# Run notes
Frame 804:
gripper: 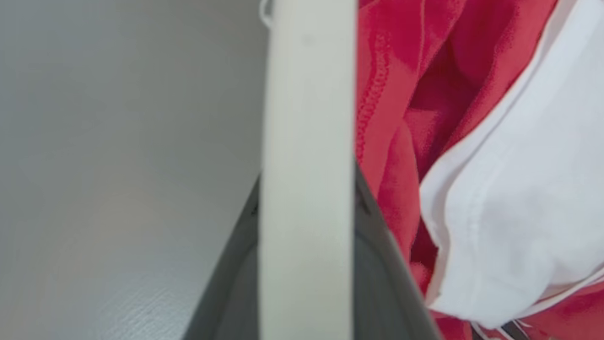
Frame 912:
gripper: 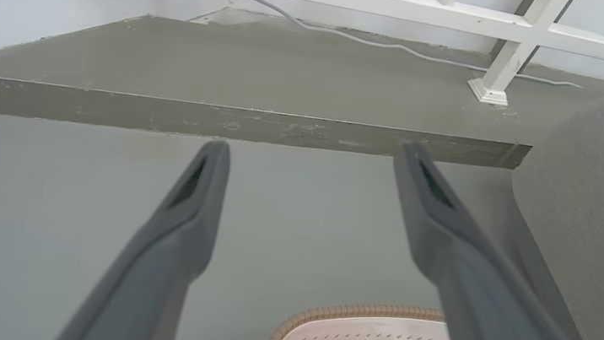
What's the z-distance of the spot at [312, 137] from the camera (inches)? 29
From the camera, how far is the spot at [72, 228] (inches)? 22
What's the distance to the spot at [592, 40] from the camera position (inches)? 32
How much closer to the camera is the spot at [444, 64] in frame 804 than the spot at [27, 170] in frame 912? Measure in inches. 18
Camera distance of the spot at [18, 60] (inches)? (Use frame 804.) 8
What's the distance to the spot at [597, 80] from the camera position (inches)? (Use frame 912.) 43
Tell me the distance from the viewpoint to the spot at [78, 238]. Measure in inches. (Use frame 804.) 8
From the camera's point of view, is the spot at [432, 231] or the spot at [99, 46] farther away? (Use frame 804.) spot at [99, 46]
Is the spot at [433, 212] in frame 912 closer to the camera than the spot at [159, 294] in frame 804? Yes.
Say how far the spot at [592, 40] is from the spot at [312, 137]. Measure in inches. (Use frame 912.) 24
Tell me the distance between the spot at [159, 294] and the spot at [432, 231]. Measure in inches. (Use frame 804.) 6
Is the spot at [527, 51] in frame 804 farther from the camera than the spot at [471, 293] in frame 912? Yes.
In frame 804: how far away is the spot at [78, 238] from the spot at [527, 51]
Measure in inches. 9
